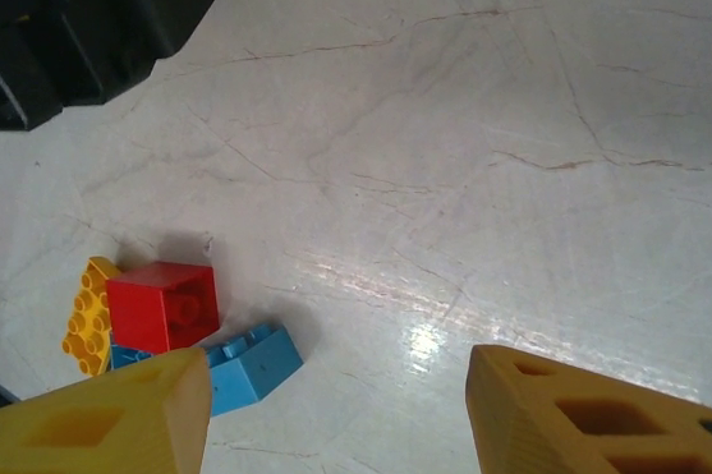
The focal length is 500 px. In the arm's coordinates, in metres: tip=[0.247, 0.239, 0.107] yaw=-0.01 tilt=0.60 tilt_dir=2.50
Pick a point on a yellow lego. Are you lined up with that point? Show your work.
Yellow lego: at (86, 343)
Going straight down, the gripper lands at: (467, 255)
Gap right in the picture ≈ -0.191 m
Gap up in the picture ≈ -0.064 m
Picture right, in the arm's axes = (cos(yaw), sin(yaw)) = (cos(-0.01), sin(-0.01)) = (1.000, -0.010)
Picture up, in the arm's axes = (-sin(yaw), cos(yaw)) = (0.010, 1.000)
Move = gap right * picture right + gap up * picture up = -0.191 * (1.000, -0.010) + (-0.064) * (0.010, 1.000) = (-0.192, -0.062) m
New position = tip + move = (0.247, 0.239) + (-0.192, -0.062) = (0.055, 0.177) m
Length of the move = sqrt((-0.192)^2 + (-0.062)^2) = 0.202 m
Lined up (within 0.02 m)? 0.202 >= 0.02, so no
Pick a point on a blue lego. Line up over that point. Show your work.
Blue lego: at (248, 366)
Going straight down, the gripper lands at: (467, 255)
Gap right in the picture ≈ -0.079 m
Gap up in the picture ≈ -0.048 m
Picture right, in the arm's axes = (cos(yaw), sin(yaw)) = (cos(-0.01), sin(-0.01)) = (1.000, -0.010)
Picture up, in the arm's axes = (-sin(yaw), cos(yaw)) = (0.010, 1.000)
Move = gap right * picture right + gap up * picture up = -0.079 * (1.000, -0.010) + (-0.048) * (0.010, 1.000) = (-0.079, -0.047) m
New position = tip + move = (0.247, 0.239) + (-0.079, -0.047) = (0.168, 0.192) m
Length of the move = sqrt((-0.079)^2 + (-0.047)^2) = 0.092 m
Lined up before moving (within 0.02 m)? 0.092 >= 0.02, so no
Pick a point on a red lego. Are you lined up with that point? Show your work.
Red lego: at (162, 308)
Going straight down, the gripper lands at: (467, 255)
Gap right in the picture ≈ -0.122 m
Gap up in the picture ≈ -0.030 m
Picture right, in the arm's axes = (cos(yaw), sin(yaw)) = (cos(-0.01), sin(-0.01)) = (1.000, -0.010)
Picture up, in the arm's axes = (-sin(yaw), cos(yaw)) = (0.010, 1.000)
Move = gap right * picture right + gap up * picture up = -0.122 * (1.000, -0.010) + (-0.030) * (0.010, 1.000) = (-0.122, -0.029) m
New position = tip + move = (0.247, 0.239) + (-0.122, -0.029) = (0.125, 0.210) m
Length of the move = sqrt((-0.122)^2 + (-0.029)^2) = 0.125 m
Lined up (within 0.02 m)? 0.125 >= 0.02, so no
